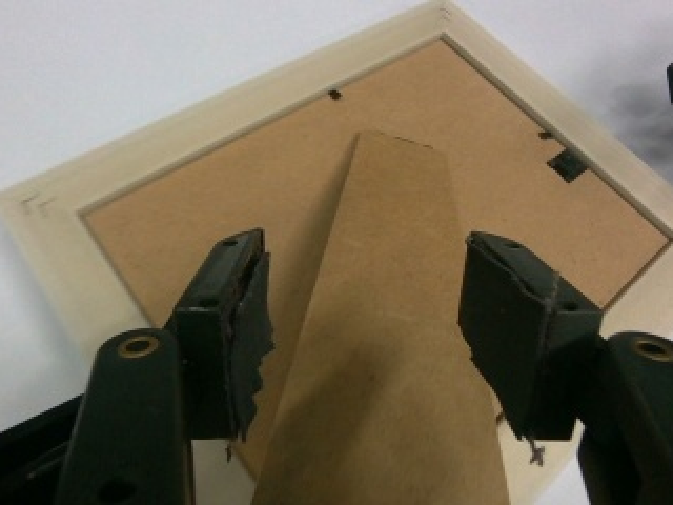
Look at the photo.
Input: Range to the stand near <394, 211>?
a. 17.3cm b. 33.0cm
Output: a. 17.3cm
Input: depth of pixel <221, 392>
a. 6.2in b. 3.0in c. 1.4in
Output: b. 3.0in
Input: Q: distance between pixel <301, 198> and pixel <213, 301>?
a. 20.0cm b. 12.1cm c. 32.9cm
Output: b. 12.1cm
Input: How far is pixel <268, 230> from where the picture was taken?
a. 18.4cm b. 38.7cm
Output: a. 18.4cm
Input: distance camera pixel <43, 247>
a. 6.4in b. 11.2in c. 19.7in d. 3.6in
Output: a. 6.4in
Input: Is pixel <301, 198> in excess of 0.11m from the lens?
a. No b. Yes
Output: b. Yes
